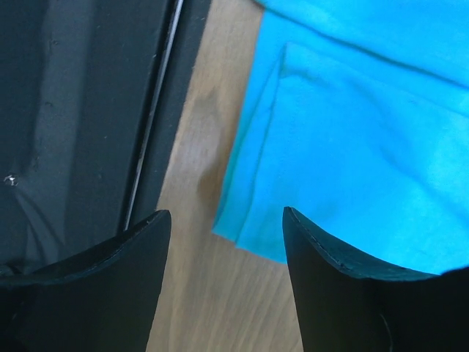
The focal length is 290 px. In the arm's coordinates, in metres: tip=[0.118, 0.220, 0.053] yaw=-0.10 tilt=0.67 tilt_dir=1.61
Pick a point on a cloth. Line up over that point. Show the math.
Cloth: at (352, 137)
Spot straight below the gripper: (232, 199)
Gap right in the picture ≈ 0.068 m
Gap up in the picture ≈ 0.038 m
Picture right, in the arm's axes = (cos(yaw), sin(yaw)) = (cos(-0.10), sin(-0.10)) = (0.995, -0.100)
Picture up, in the arm's axes = (-sin(yaw), cos(yaw)) = (0.100, 0.995)
Move = gap right · picture right + gap up · picture up = 0.068 · (0.995, -0.100) + 0.038 · (0.100, 0.995) = (0.071, 0.031) m
New position = tip + move = (0.118, 0.220) + (0.071, 0.031) = (0.189, 0.251) m
Length of the move = √(0.071² + 0.031²) = 0.077 m
Lined up before moving (within 0.02 m)? 0.077 ≥ 0.02, so no
